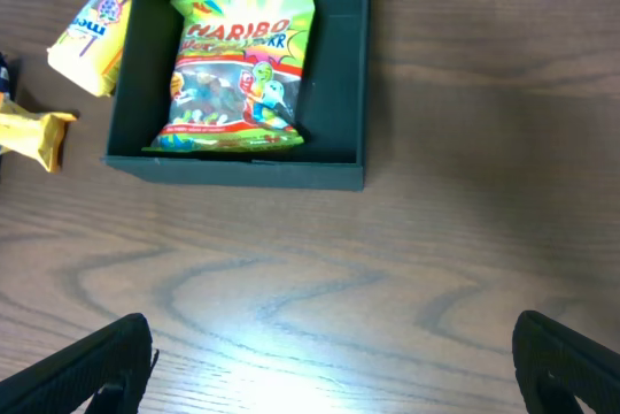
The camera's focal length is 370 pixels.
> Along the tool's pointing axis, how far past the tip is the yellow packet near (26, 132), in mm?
The yellow packet near (26, 132): 270 millimetres.
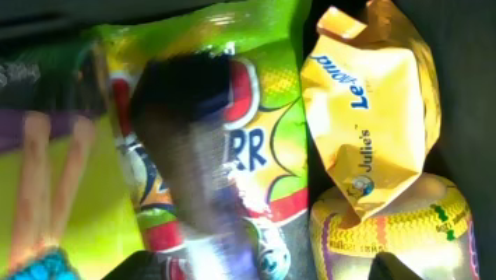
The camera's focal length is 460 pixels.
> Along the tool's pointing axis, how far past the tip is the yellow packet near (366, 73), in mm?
The yellow packet near (366, 73): 60 millimetres.
